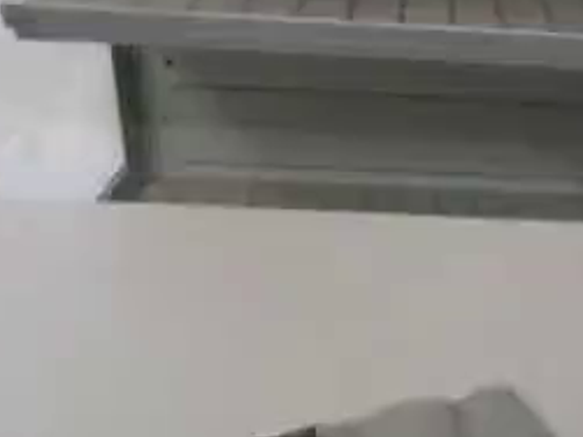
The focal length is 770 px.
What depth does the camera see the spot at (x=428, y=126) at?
Approximately 1.243 m.
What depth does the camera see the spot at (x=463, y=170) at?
Approximately 1.268 m.
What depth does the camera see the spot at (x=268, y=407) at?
Approximately 0.247 m.
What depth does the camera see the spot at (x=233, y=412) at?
Approximately 0.246 m.
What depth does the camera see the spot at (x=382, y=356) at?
Approximately 0.264 m.
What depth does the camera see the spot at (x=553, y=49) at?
Approximately 0.806 m.
